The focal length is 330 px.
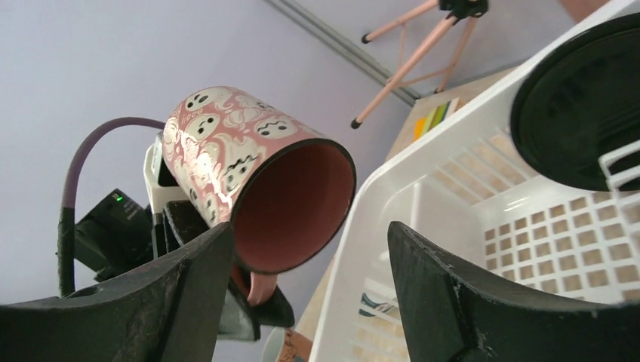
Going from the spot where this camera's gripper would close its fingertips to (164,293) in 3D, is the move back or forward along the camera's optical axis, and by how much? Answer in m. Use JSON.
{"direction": "back", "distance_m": 0.069}

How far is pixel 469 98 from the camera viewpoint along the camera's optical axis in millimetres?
611

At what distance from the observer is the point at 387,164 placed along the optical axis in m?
0.42

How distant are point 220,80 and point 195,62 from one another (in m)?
0.06

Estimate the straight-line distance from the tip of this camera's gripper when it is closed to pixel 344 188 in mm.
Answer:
48

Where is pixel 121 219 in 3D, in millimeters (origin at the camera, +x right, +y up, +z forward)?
(-178, -32, 291)

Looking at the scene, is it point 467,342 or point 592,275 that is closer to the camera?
point 467,342

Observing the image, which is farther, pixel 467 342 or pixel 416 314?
pixel 416 314

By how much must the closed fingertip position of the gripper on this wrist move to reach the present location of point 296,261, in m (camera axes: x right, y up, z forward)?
(-0.010, -0.026, 0.044)

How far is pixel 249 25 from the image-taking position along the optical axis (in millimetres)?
752

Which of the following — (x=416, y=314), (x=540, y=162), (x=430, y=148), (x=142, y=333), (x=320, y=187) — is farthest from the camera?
(x=430, y=148)

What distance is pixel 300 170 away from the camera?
204mm

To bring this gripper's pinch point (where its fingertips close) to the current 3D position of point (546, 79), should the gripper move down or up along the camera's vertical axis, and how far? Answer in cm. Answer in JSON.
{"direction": "up", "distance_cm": 10.6}

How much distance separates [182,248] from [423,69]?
68.4 centimetres

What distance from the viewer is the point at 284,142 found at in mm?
156

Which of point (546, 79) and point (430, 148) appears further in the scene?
point (430, 148)

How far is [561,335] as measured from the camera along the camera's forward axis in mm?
48

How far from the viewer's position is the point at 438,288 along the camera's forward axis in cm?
9.0

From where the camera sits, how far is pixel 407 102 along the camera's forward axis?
0.87 metres

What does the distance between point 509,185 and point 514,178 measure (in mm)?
13

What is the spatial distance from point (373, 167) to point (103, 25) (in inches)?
26.83

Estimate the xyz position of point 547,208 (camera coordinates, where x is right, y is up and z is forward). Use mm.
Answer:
(243, -27, 346)

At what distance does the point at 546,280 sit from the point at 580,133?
13.9 cm

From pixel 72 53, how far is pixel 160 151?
613 millimetres

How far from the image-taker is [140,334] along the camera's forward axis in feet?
0.23

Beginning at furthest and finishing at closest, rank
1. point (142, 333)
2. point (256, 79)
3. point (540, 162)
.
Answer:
point (256, 79) → point (540, 162) → point (142, 333)

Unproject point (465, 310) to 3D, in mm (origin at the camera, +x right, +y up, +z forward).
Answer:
(33, -29, 74)
